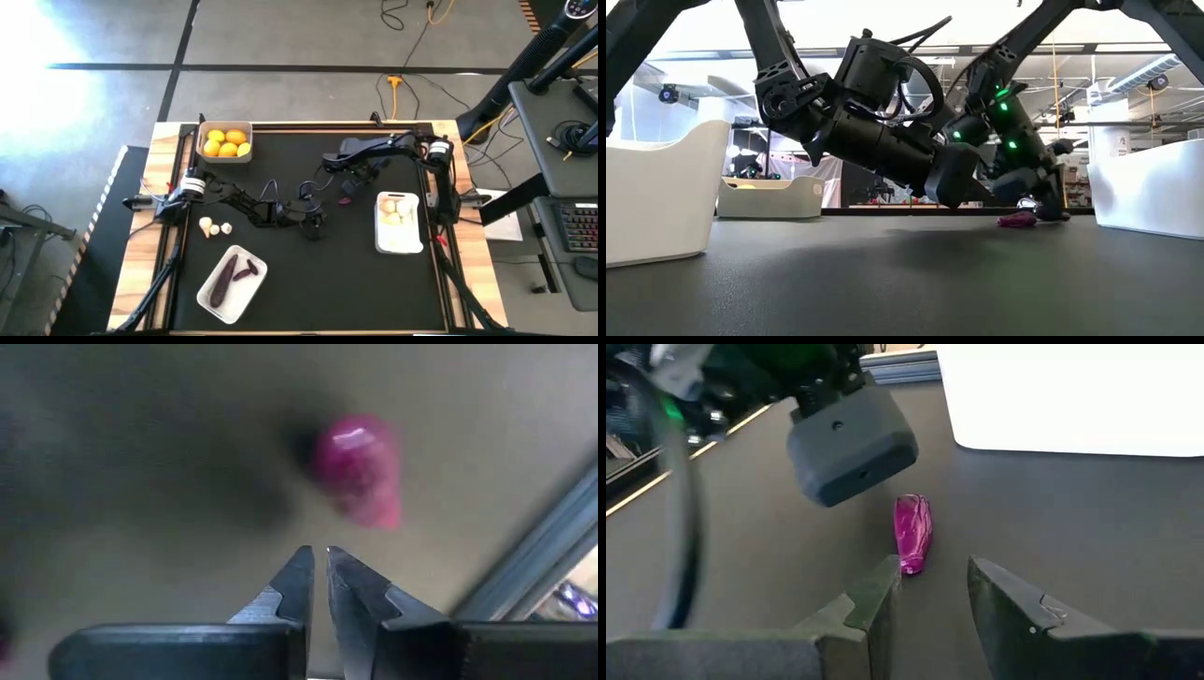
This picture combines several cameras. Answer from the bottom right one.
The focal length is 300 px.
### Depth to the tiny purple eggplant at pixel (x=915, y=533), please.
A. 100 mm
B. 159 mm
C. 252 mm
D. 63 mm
B

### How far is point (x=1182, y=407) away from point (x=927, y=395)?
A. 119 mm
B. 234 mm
B

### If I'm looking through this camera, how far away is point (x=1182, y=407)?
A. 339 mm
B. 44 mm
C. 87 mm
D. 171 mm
D

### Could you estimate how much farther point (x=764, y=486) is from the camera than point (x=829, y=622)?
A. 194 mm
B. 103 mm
A

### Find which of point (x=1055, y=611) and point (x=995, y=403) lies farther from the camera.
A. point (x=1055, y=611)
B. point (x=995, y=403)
B

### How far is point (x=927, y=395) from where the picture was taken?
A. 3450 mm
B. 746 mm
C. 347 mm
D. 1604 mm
C

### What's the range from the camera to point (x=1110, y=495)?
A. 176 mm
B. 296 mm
A

